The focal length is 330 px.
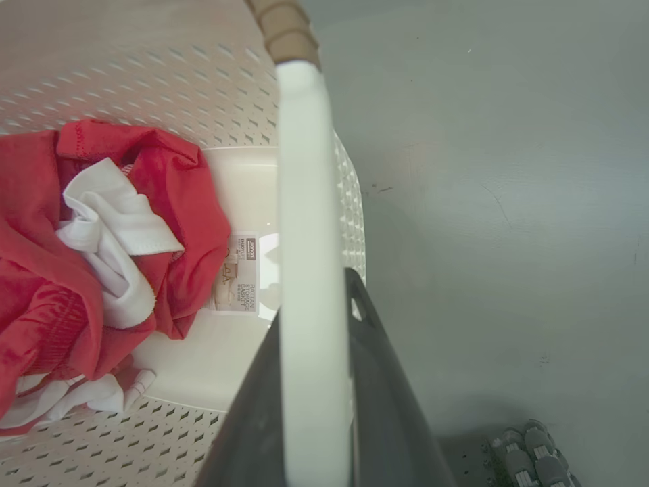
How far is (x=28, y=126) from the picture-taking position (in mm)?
205

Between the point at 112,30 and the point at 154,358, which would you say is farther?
the point at 154,358

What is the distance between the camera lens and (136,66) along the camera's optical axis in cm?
16.3

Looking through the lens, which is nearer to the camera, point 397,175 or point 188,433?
point 188,433

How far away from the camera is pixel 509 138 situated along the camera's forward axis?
310 millimetres

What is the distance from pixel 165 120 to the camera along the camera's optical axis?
0.665 feet

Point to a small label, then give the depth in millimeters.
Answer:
[239,274], 239 millimeters

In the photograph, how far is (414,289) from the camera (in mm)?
330

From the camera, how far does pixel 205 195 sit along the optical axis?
0.724 feet

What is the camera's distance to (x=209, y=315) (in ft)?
0.78

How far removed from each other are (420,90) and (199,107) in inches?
9.10

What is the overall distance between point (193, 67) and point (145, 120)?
0.208ft

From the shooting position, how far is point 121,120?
0.672ft

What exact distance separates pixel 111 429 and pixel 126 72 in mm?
202

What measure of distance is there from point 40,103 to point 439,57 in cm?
31.7

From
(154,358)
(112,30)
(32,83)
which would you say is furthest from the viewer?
(154,358)

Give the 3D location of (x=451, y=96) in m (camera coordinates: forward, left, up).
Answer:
(0.325, -0.123, 0.142)

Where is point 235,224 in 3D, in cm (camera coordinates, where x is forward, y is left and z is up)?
(23.7, 6.2, 1.3)
